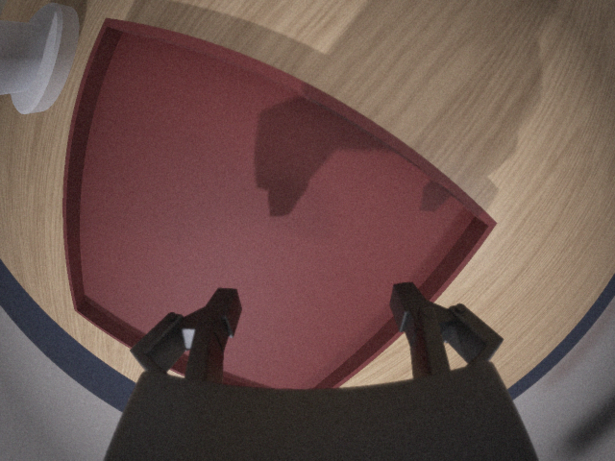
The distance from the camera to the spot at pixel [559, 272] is 16 cm.
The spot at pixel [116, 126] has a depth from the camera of 11 cm.
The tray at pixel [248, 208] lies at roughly 13 cm from the camera.
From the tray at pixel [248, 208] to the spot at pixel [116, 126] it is 10 cm.
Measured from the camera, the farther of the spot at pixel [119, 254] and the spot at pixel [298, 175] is the spot at pixel [119, 254].
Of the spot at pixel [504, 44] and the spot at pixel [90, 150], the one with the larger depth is the spot at pixel [90, 150].
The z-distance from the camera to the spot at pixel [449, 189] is 11 cm.
